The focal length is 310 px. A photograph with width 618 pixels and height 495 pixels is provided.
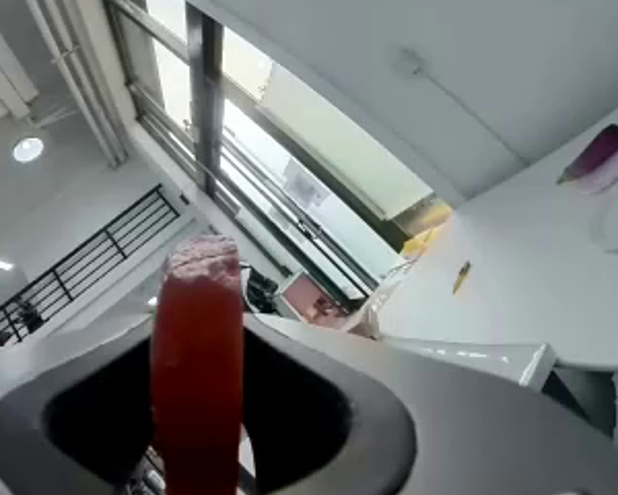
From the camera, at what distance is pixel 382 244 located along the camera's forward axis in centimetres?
251.3

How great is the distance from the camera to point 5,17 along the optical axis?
1.904 m

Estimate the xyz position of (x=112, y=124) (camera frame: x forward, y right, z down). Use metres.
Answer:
(4.329, -3.342, -2.025)

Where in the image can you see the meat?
(196, 368)

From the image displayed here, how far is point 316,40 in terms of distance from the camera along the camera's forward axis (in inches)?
42.83

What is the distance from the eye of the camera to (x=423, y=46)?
882 mm

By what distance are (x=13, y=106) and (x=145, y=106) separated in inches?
80.43

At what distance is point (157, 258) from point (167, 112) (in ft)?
9.011

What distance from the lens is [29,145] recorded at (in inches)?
132.88

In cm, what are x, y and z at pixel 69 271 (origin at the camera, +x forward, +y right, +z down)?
(471.0, -427.6, 68.7)

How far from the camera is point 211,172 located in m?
3.749

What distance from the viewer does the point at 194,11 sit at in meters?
1.588

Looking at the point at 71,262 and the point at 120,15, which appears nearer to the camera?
the point at 120,15

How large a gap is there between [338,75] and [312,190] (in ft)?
4.789

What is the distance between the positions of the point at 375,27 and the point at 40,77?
4973 mm

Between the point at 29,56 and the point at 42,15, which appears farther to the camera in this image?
the point at 29,56

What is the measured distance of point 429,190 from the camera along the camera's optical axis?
188.1cm

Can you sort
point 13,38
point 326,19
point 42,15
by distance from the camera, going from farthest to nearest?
point 13,38 > point 42,15 > point 326,19
